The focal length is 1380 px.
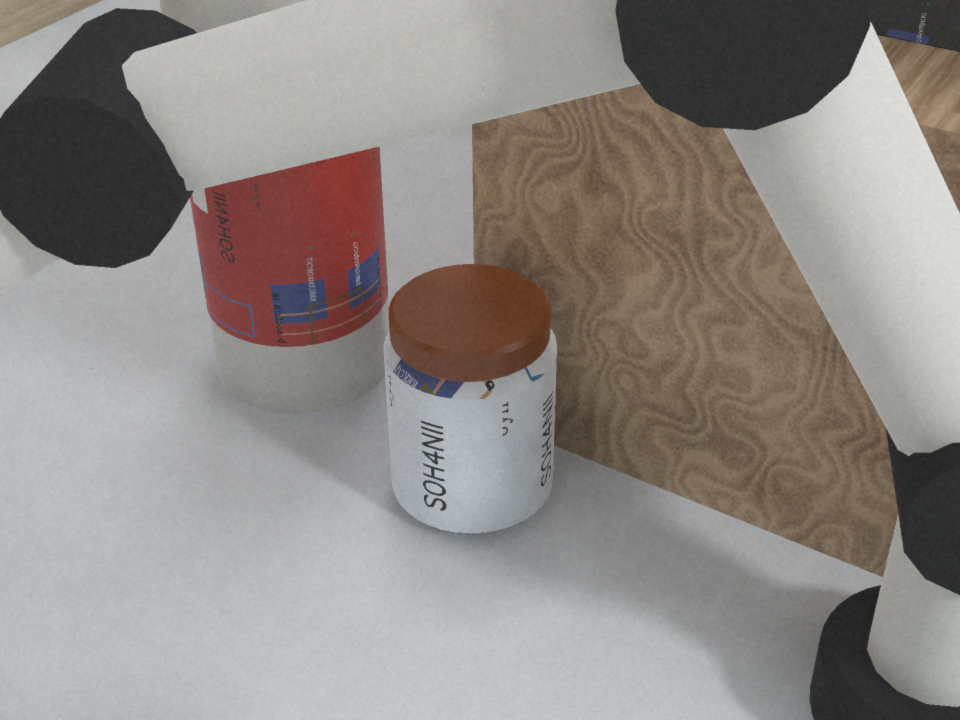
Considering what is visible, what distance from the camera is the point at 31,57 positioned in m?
0.986

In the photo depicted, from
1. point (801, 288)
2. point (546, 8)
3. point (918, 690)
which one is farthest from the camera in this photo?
point (801, 288)

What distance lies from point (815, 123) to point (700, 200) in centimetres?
17.2

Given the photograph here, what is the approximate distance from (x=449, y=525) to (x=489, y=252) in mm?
119

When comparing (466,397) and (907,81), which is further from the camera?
(466,397)

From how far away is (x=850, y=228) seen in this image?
0.371 meters

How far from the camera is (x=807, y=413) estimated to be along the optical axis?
0.551 m

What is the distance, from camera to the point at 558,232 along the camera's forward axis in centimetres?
57.3

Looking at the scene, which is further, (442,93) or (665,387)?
(665,387)

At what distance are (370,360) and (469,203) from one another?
18.4 centimetres

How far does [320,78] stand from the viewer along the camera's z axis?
1.267 feet

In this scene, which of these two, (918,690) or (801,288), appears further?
(801,288)

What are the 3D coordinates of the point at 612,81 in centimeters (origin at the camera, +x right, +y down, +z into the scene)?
(3.5, -7.4, 36.7)

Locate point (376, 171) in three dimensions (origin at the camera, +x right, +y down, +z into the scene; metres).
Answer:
(-0.047, -0.085, 0.622)

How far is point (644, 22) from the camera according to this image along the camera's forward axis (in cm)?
33.4

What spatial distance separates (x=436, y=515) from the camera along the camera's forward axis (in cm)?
58.6

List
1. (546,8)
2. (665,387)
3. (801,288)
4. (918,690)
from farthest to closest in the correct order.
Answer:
(665,387), (801,288), (918,690), (546,8)

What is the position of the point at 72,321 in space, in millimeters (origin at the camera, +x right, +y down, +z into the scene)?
(-214, -20, 725)

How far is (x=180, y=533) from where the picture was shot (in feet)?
1.963

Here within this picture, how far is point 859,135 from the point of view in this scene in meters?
0.357

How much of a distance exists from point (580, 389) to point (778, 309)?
4.43 inches

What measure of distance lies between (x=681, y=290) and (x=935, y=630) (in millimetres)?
167

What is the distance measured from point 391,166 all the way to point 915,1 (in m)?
0.410
